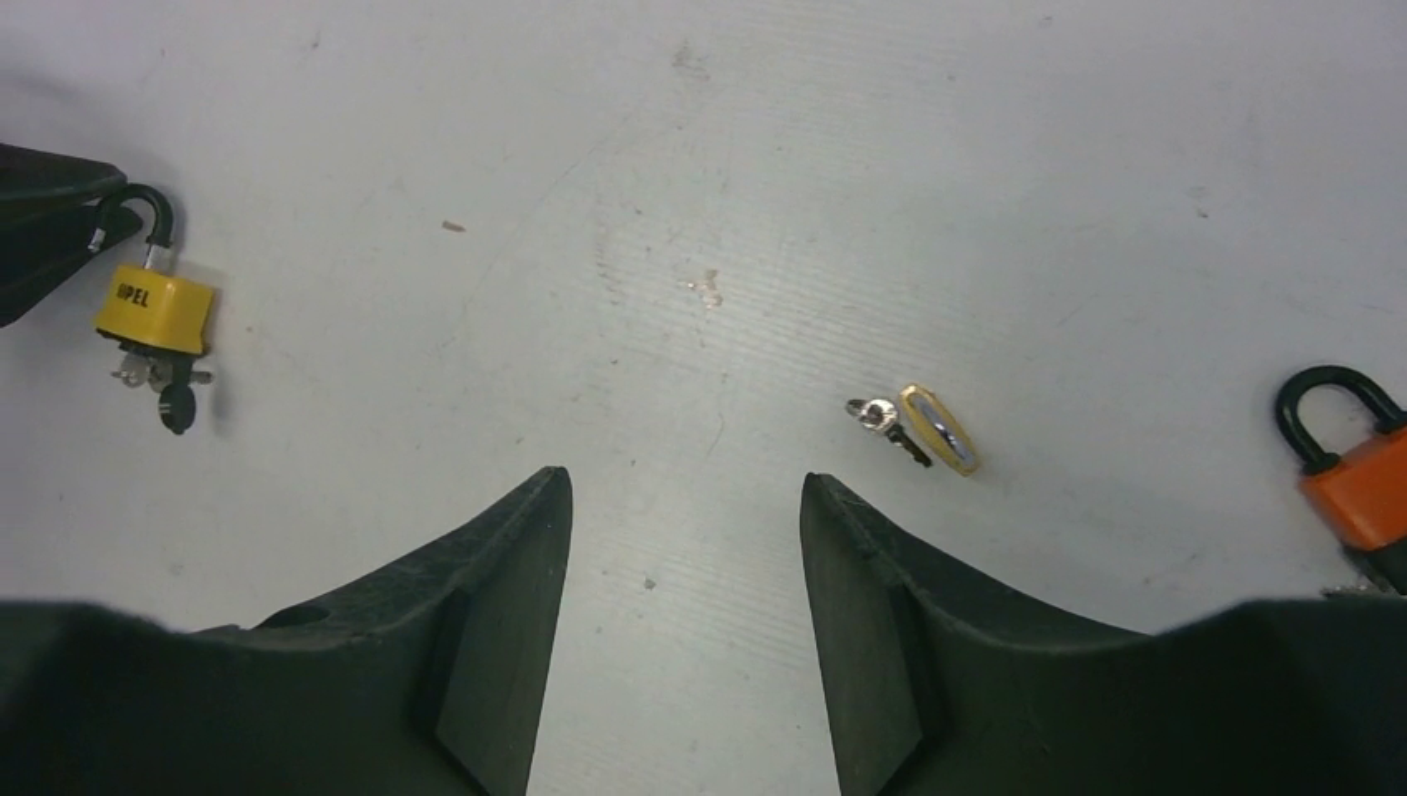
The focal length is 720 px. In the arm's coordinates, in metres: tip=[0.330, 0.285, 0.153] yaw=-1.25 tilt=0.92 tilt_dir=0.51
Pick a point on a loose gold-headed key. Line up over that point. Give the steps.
Loose gold-headed key: pixel (920, 428)
Where the gripper would land: (781, 449)
Error right in the picture ≈ 0.054 m
Error up in the picture ≈ 0.008 m
Picture right, in the arm's axes = (cos(yaw), sin(yaw)) = (cos(-1.25), sin(-1.25)) = (0.315, -0.949)
Picture up, in the arm's axes = (-sin(yaw), cos(yaw)) = (0.949, 0.315)
Move = error right * picture right + error up * picture up = 0.054 * (0.315, -0.949) + 0.008 * (0.949, 0.315) = (0.025, -0.049) m
New position = tip + move = (0.330, 0.285) + (0.025, -0.049) = (0.355, 0.236) m
Distance to move = sqrt(0.025^2 + (-0.049)^2) = 0.055 m
Lined up to begin with (within 0.02 m)? 0.055 >= 0.02, so no
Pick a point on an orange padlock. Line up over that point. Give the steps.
Orange padlock: pixel (1359, 481)
Where the gripper would land: (781, 449)
Error right in the picture ≈ 0.191 m
Error up in the picture ≈ -0.009 m
Picture right, in the arm's axes = (cos(yaw), sin(yaw)) = (cos(-1.25), sin(-1.25)) = (0.315, -0.949)
Picture up, in the arm's axes = (-sin(yaw), cos(yaw)) = (0.949, 0.315)
Move = error right * picture right + error up * picture up = 0.191 * (0.315, -0.949) + (-0.009) * (0.949, 0.315) = (0.052, -0.184) m
New position = tip + move = (0.330, 0.285) + (0.052, -0.184) = (0.382, 0.101) m
Distance to move = sqrt(0.052^2 + (-0.184)^2) = 0.191 m
Lined up to begin with (within 0.02 m)? 0.191 >= 0.02, so no
